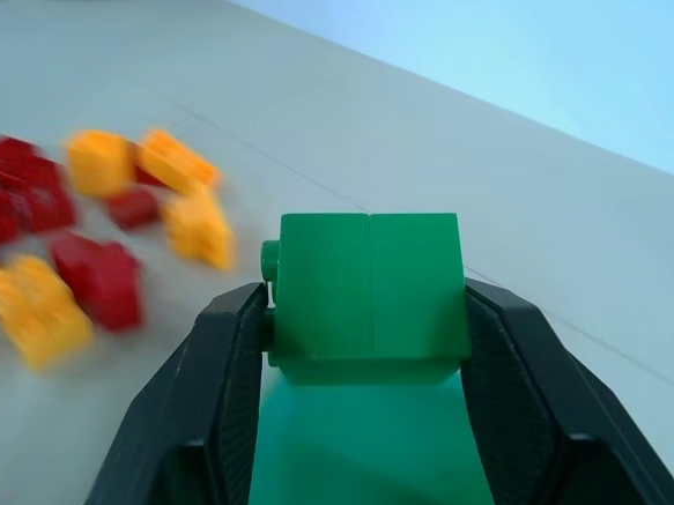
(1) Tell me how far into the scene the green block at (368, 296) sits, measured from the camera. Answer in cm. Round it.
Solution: 9 cm
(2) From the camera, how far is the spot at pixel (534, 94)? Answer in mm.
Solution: 547 mm
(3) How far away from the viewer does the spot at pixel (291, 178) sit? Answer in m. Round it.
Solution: 0.37 m
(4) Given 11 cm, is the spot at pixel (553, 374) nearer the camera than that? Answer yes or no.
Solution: Yes
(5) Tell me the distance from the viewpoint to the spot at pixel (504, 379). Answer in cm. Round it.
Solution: 7 cm
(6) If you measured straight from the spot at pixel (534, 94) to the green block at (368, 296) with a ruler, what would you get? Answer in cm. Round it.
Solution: 55 cm
